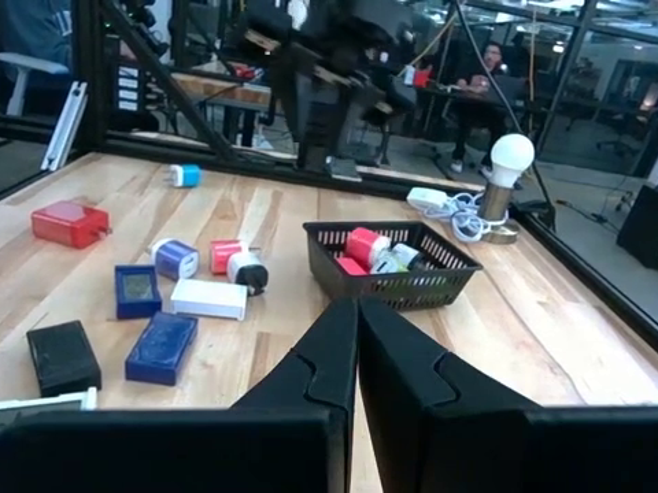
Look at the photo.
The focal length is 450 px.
Sorting detections by x descending, would the blue block at (152, 363) come before or after an object sitting exactly at the image centre? Answer in JSON.
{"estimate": "after"}
Reading the image from its top edge downward, does the blue block at (152, 363) come before the red charger block at (70, 223)? Answer in JSON.
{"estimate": "no"}
In a camera coordinate system whose z axis points into the scene, would the blue block at (152, 363) sit at a higher z than the red charger block at (70, 223)? Answer in JSON.
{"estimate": "no"}
To focus on the red charger block at (70, 223) instead of the blue block at (152, 363), should a photographer set the lens farther or nearer? Answer in JSON.
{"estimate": "farther"}
